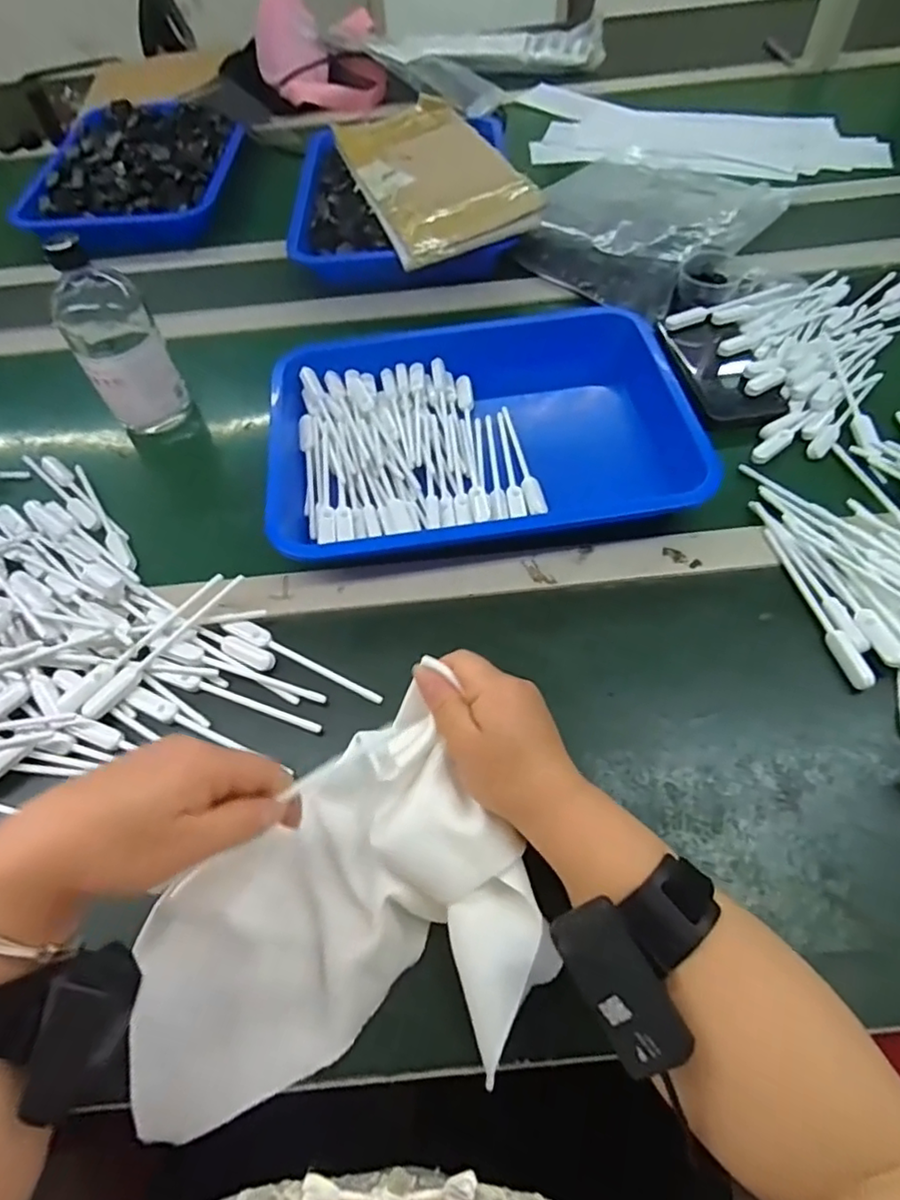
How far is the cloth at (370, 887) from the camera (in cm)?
35.1
